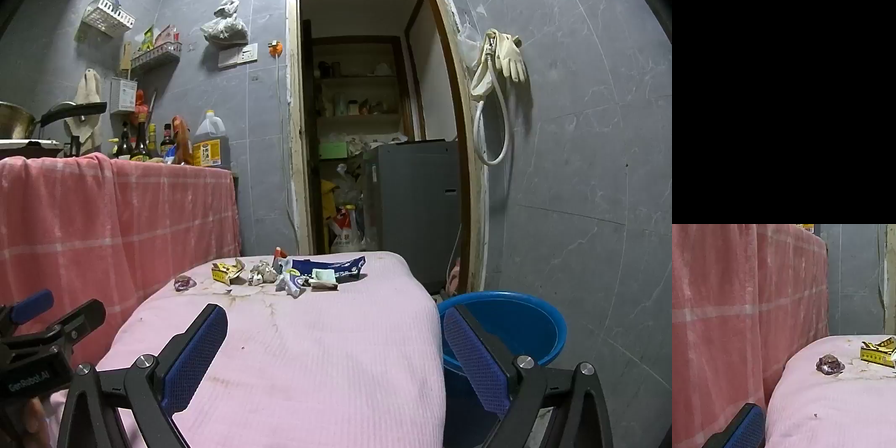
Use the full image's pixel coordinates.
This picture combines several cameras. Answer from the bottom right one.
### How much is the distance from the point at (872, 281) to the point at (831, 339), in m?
0.424

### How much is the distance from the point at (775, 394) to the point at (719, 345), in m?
0.121

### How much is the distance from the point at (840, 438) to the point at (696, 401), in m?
0.135

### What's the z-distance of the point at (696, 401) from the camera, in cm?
21.4

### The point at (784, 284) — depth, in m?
0.444

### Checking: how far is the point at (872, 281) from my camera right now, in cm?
85.4

